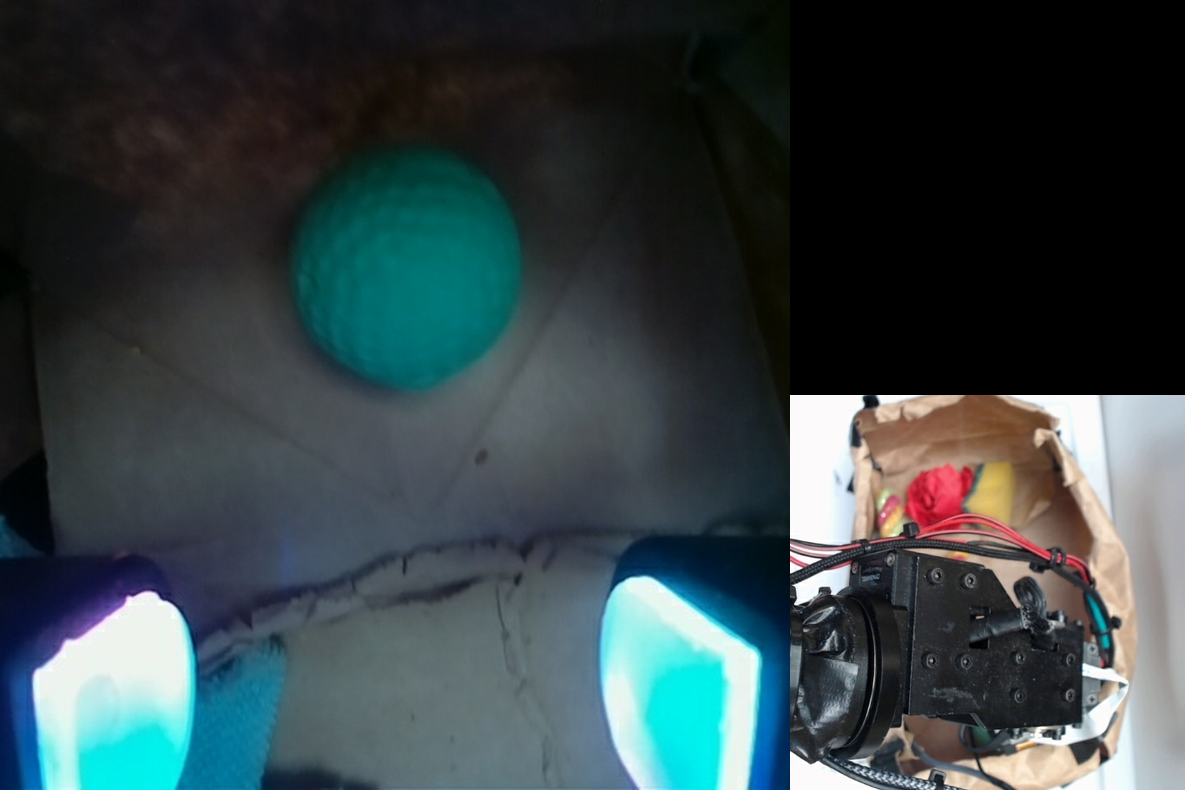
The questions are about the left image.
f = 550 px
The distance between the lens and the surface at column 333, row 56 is 10.0 cm.
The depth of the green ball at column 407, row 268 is 8.9 cm.
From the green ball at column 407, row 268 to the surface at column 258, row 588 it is 7.7 cm.
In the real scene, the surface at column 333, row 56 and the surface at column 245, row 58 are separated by 1.6 cm, point to point.
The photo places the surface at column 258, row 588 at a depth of 11.9 cm.
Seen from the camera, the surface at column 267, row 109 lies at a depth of 10.7 cm.
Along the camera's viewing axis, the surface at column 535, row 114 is 11.9 cm out.
